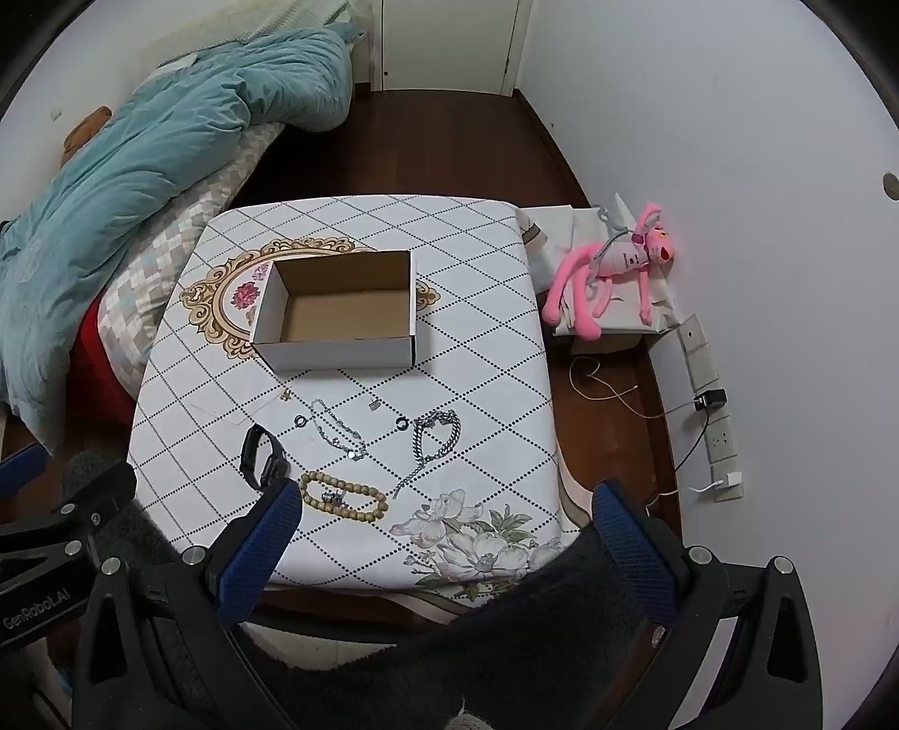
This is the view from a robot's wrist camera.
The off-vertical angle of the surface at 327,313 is 89°.
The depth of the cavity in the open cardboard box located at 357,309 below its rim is 66mm.
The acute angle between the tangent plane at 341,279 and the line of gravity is 4°.
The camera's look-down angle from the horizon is 64°.
